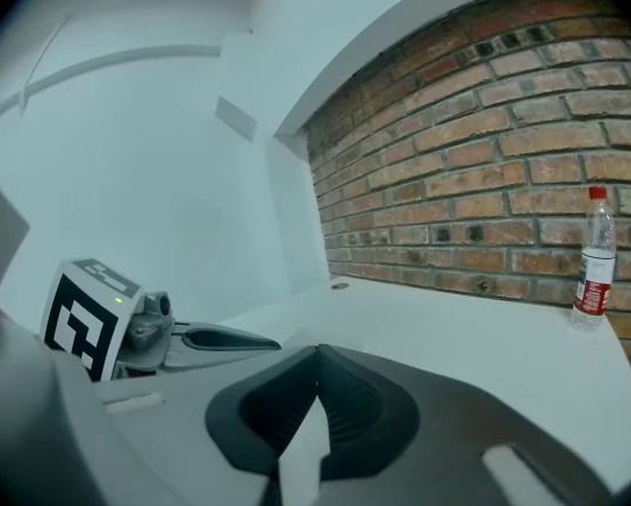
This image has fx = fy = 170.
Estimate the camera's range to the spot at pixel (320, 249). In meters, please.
0.799
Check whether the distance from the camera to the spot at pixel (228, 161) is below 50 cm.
No.
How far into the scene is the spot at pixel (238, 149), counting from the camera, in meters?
0.741
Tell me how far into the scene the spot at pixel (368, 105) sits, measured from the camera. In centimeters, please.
44.6
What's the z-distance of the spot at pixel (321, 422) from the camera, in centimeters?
14.8
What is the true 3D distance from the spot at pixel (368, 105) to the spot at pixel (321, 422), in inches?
28.9
